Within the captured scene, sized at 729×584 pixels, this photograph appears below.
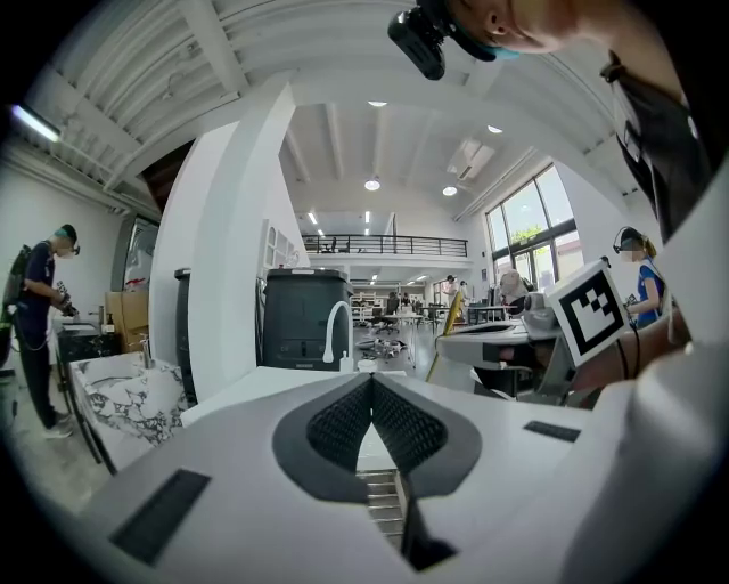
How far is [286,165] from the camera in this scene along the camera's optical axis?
4531 millimetres

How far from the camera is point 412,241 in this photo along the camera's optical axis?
19.862ft

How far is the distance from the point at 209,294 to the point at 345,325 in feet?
2.457

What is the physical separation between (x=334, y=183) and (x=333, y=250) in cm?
247.7

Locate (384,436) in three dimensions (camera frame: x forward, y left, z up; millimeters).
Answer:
(88, -10, -91)

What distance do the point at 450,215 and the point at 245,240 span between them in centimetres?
716.0

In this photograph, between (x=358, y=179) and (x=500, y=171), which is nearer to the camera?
(x=500, y=171)

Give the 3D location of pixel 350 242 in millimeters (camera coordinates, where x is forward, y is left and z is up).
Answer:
(6165, 645, 1767)

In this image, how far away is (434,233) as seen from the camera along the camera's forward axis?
237.44 inches

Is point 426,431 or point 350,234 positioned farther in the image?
point 350,234

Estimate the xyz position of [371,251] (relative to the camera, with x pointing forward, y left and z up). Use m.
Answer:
(6.181, -0.149, 1.423)

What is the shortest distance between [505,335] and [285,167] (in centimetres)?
654.4

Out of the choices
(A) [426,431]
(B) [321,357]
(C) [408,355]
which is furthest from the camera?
(C) [408,355]

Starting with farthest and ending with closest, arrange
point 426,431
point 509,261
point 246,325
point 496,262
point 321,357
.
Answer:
point 496,262 → point 509,261 → point 321,357 → point 246,325 → point 426,431

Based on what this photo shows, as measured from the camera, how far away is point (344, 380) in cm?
9.5

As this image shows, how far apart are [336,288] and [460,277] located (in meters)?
6.491

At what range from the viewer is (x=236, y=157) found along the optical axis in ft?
1.958

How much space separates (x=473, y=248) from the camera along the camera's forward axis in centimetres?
583.5

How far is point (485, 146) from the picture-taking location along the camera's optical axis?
10.519 ft

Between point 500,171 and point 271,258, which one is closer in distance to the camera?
point 271,258

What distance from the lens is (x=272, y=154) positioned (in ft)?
2.615

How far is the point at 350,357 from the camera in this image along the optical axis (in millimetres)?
677

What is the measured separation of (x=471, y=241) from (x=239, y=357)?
728.7 cm
